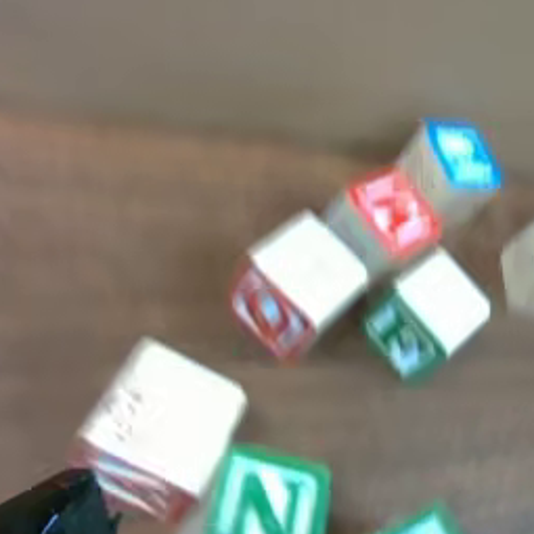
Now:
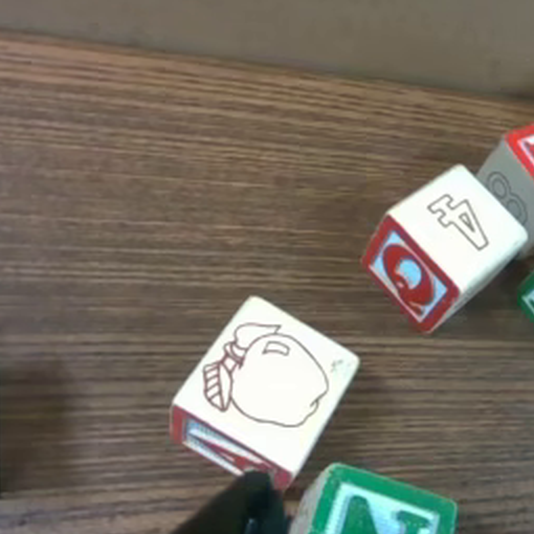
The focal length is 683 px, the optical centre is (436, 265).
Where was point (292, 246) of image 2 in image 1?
[159, 290]
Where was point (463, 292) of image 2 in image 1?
[318, 326]
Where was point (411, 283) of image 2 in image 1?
[271, 321]
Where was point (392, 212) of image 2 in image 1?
[253, 258]
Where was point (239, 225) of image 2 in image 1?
[109, 273]
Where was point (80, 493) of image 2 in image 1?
out of view
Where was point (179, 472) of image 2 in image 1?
hidden
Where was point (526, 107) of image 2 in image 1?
[360, 158]
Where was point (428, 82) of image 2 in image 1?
[274, 139]
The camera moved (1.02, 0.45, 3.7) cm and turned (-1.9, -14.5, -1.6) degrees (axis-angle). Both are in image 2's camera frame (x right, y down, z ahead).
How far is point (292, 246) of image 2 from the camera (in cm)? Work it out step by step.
Same point in image 1: (159, 290)
Lens distortion: small
With the camera's turn undone = (159, 290) rotated by (1.9, 14.5, 1.6) degrees = (345, 261)
Disparity in x = 345 - 292 = 53 px
Pixels from centre = 345 - 436 = -91 px
Depth = (focal length × move right - pixels from centre × move ahead) / disparity = (683 × 1.02 - (-91) × 3.7) / 53 = (696.66 - (-336.7)) / 53 = 1033.36 / 53 = 19.5 cm
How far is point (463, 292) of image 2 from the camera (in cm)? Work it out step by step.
Same point in image 1: (318, 326)
Lens distortion: small
With the camera's turn undone = (318, 326) rotated by (1.9, 14.5, 1.6) degrees = (491, 302)
Disparity in x = 491 - 463 = 28 px
Pixels from centre = 491 - 436 = 55 px
Depth = (focal length × move right - pixels from centre × move ahead) / disparity = (683 × 1.02 - 55 × 3.7) / 28 = (696.66 - 203.5) / 28 = 493.16 / 28 = 17.6 cm
